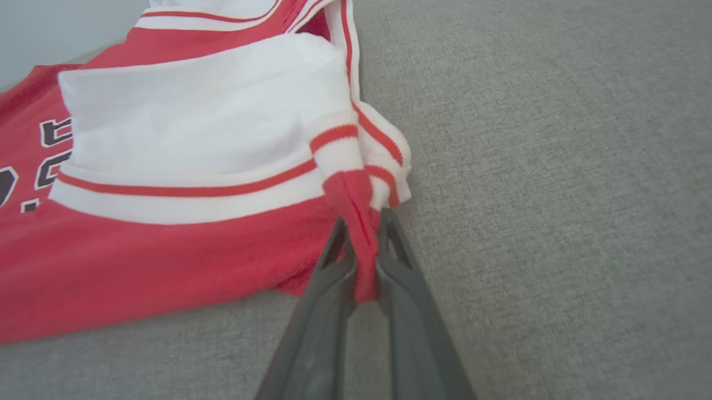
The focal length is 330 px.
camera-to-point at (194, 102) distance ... 18.6 centimetres
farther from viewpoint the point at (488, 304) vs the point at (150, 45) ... the point at (150, 45)
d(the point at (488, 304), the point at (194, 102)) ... 17.8 centimetres
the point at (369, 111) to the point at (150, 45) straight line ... 19.3 centimetres
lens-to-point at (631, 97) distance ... 13.1 centimetres
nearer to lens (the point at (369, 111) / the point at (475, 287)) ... the point at (475, 287)
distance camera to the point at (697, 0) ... 16.2 centimetres
